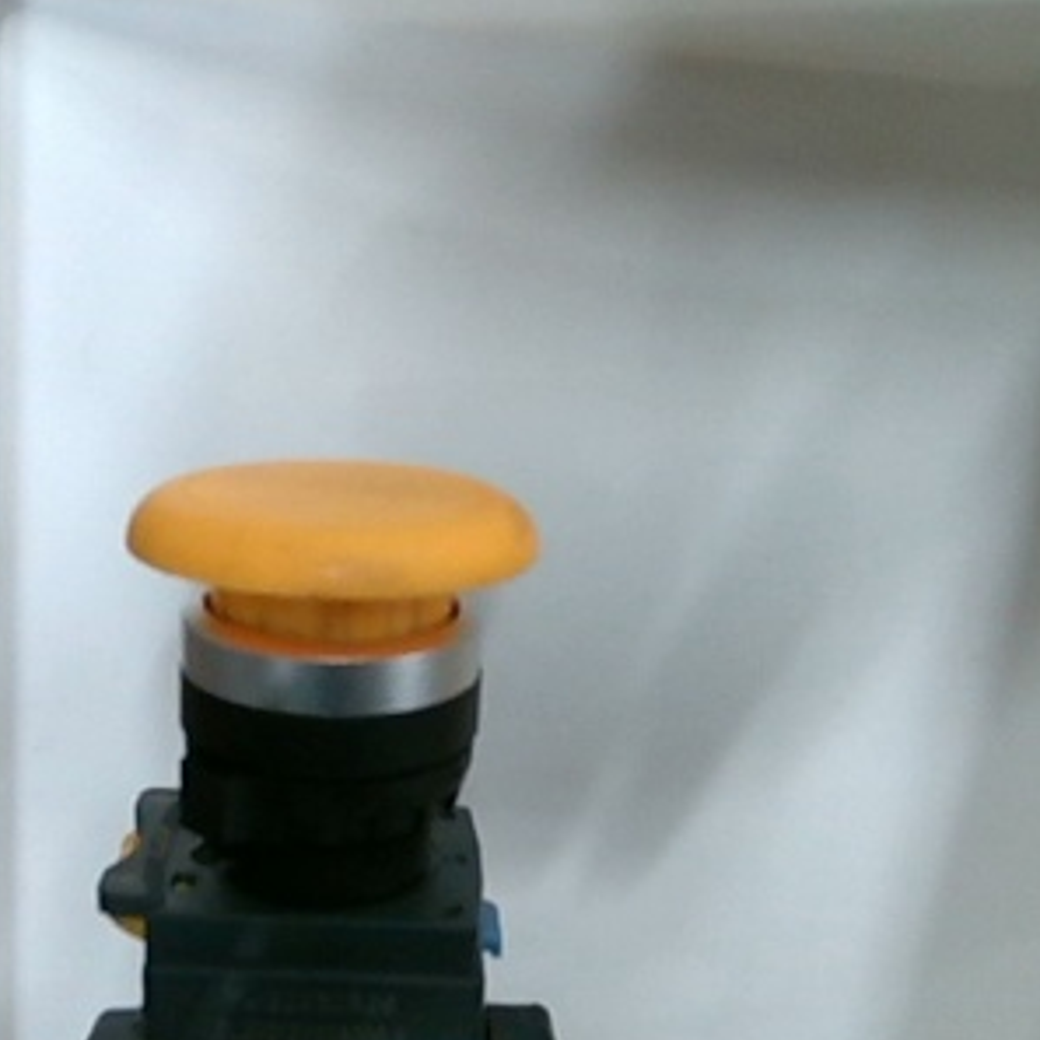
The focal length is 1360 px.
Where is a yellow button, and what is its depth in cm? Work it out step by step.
Position in the image: (313, 551)
Endpoints: (134, 553), (534, 553)
Apparent size = 534 - 134 = 400 px
Real size ≈ 3.9 cm
Depth = focal length × real size / apparent size = 1360 × 3.9 / 400 = 13.3 cm
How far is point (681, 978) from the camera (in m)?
0.192
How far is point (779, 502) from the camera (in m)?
0.170
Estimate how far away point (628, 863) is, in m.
0.188
